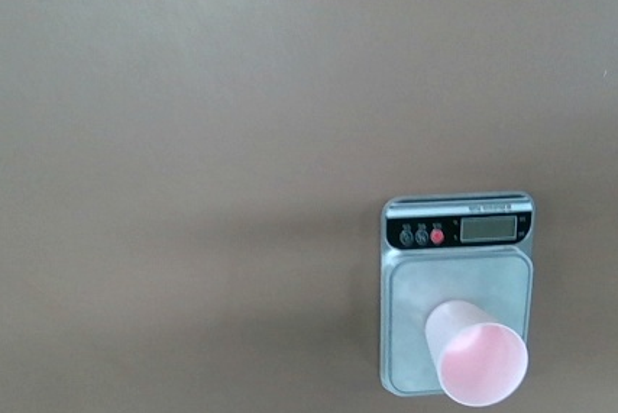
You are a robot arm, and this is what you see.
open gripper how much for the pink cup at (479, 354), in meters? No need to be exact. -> That'd be about 0.10 m.
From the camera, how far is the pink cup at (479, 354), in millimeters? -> Around 459 mm.
